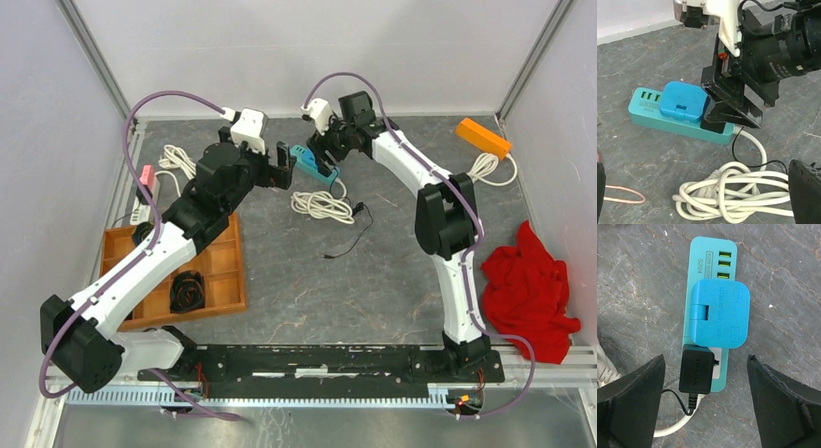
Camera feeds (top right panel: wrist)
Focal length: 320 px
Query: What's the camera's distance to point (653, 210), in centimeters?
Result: Around 42.0cm.
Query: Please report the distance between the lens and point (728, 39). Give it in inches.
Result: I'd say 11.4in.
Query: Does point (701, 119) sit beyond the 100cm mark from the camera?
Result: No.
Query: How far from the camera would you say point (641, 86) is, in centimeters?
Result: Estimated at 52.6cm.
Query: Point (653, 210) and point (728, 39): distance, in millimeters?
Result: My estimate is 254mm.
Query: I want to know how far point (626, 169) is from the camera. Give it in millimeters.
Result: Estimated at 447mm.
